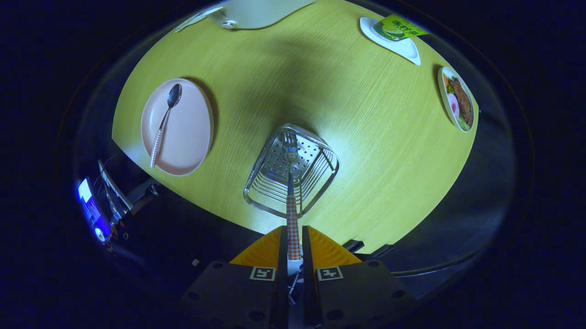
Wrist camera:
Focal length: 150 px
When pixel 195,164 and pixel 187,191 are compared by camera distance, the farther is pixel 187,191.
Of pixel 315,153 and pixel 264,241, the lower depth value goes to pixel 264,241.
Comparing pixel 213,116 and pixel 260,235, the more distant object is pixel 260,235.
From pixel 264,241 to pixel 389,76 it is 31.8 centimeters.
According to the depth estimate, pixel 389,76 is 17.0 centimeters from the camera.
